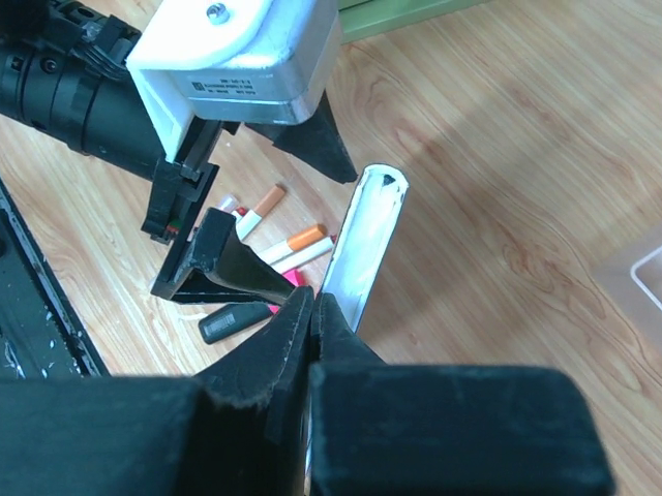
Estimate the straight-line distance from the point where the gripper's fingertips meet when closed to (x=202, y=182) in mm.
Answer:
89

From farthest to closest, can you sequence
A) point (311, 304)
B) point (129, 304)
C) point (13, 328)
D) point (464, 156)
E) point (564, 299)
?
point (13, 328), point (129, 304), point (464, 156), point (564, 299), point (311, 304)

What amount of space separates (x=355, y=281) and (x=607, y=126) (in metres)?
0.272

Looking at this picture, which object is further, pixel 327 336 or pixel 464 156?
pixel 464 156

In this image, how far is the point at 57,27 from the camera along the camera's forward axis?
0.540ft

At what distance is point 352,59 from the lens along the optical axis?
14.78 inches

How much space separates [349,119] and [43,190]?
347 millimetres

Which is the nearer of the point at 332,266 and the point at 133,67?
the point at 133,67

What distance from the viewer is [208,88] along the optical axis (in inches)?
4.78

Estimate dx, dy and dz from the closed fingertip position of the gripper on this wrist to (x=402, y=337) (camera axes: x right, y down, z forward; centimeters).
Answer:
(6.2, 5.3, 20.0)

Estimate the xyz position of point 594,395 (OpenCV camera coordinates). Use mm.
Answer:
(183, 103, 306)

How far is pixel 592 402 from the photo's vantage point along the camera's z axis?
1.004 feet

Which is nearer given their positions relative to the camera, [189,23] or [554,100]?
[189,23]

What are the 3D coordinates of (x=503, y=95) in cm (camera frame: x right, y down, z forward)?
(13.1, -11.6, 33.6)

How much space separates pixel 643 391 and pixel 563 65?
0.236 metres

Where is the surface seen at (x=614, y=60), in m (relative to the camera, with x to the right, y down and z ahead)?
(0.203, -0.134, 0.313)

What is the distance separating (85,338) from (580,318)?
45.4 cm

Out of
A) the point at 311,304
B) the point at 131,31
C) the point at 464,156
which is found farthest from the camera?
the point at 464,156

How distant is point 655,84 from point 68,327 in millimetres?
559

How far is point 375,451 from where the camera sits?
0.099ft

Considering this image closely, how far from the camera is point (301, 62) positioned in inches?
4.46

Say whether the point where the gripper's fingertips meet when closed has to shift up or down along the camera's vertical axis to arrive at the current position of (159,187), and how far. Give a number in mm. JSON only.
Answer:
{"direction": "up", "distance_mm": 42}

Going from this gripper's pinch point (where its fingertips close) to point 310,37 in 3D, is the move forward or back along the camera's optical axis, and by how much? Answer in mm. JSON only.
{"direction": "back", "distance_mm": 34}

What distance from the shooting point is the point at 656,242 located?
0.243m

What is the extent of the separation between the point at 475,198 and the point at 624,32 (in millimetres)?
155

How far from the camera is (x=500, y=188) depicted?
33.3cm

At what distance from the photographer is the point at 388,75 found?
14.35 inches
